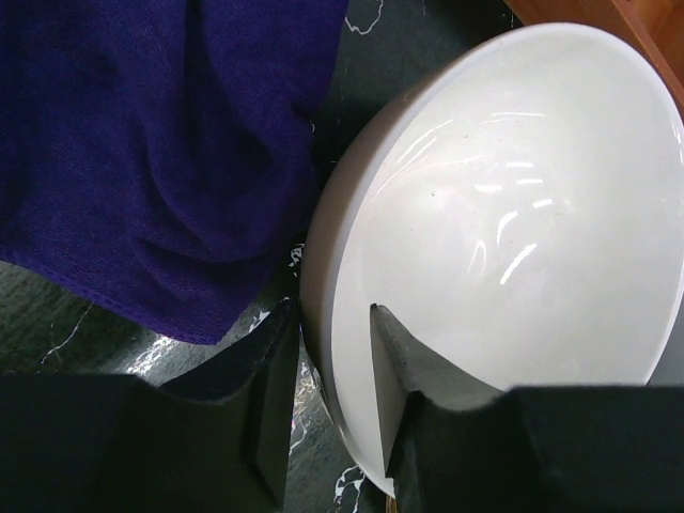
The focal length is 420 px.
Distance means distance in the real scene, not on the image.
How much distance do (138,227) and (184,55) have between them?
6.3 centimetres

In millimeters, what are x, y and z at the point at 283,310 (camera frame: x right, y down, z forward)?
(-19, 16, 131)

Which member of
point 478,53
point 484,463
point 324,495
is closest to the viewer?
point 484,463

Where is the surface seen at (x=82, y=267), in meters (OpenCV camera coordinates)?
(-0.102, 0.003, 0.161)

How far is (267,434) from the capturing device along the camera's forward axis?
8.3 centimetres

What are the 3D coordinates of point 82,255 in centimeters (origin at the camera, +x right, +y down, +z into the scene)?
(-10.1, -0.2, 16.1)

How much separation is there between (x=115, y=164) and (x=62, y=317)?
0.066 metres

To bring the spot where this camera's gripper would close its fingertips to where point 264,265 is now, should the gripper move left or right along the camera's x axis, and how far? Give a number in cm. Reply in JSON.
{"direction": "left", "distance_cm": 3.3}

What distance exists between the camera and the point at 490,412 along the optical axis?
1.64 inches

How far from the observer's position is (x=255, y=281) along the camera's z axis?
183 millimetres

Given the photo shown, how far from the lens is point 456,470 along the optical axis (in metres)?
0.057

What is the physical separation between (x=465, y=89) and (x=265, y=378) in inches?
5.33

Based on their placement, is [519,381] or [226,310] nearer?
[226,310]

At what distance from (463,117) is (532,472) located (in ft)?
0.532

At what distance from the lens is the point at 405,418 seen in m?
0.083

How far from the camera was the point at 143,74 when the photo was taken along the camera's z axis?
0.445 feet

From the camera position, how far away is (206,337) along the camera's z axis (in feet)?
0.579

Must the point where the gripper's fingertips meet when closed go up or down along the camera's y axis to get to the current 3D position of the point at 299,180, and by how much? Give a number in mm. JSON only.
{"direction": "up", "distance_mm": 49}

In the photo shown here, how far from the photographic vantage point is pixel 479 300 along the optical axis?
0.221 metres

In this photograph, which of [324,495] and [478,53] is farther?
[324,495]

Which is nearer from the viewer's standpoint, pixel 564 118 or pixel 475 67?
pixel 475 67

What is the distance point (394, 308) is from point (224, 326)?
0.081 m

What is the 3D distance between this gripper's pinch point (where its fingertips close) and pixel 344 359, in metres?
0.031

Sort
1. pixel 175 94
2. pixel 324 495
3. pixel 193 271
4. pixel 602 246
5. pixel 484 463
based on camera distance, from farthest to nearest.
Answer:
pixel 324 495
pixel 602 246
pixel 193 271
pixel 175 94
pixel 484 463

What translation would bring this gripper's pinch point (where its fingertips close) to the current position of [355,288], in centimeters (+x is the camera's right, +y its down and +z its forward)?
(0.7, -0.7, 4.0)

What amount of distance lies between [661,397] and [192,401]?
0.137 ft

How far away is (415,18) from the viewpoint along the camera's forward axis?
20.5 cm
